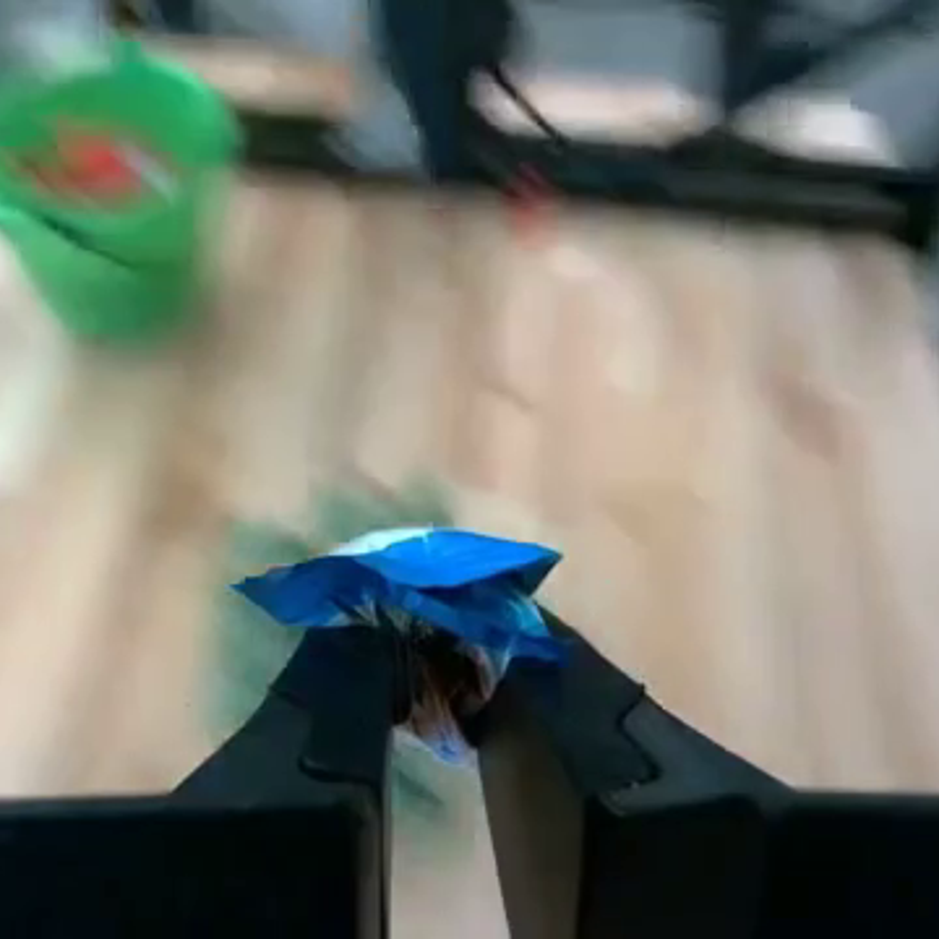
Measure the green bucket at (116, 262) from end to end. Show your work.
Physical size ~ 18.0 cm
Edges: (21, 71), (205, 284)
Size in the image = sqrt((205 - 21)**2 + (284 - 71)**2) = 281 px
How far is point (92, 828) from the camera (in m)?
0.035
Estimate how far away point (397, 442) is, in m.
0.530
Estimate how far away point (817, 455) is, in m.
0.521
